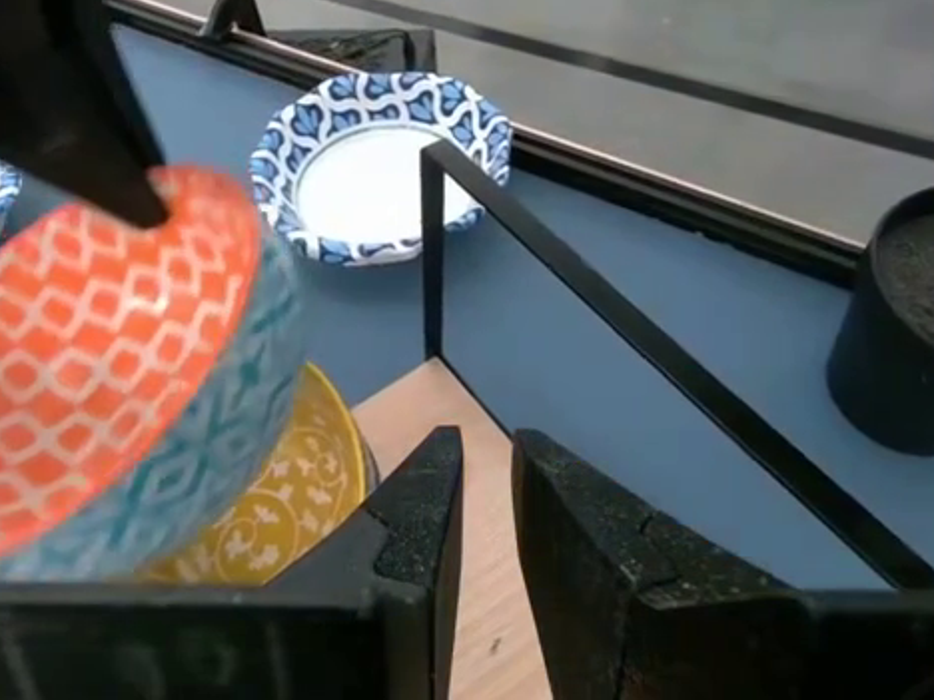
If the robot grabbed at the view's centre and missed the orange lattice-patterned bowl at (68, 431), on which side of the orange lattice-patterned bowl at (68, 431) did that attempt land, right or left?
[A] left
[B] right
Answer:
B
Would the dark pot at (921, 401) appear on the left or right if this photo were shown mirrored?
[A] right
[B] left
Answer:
B
